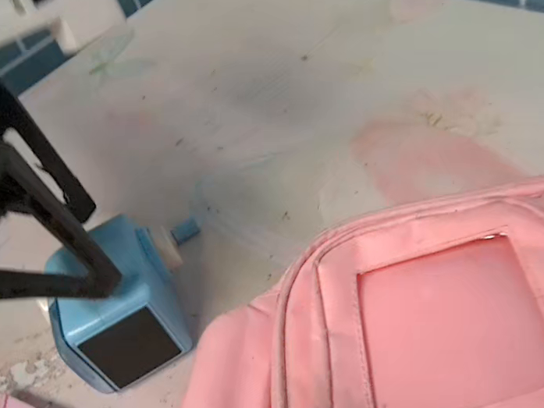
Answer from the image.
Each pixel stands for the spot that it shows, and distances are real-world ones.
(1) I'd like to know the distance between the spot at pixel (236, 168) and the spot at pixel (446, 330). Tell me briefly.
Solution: Approximately 9.7 inches.
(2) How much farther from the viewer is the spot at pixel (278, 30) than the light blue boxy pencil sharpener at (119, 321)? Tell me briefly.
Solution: 11.4 inches farther.
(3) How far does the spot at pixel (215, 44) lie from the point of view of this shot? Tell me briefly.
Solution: Estimated at 22.8 inches.
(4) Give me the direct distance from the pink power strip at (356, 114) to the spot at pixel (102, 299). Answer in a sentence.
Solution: I don't see any pink power strip in this image.
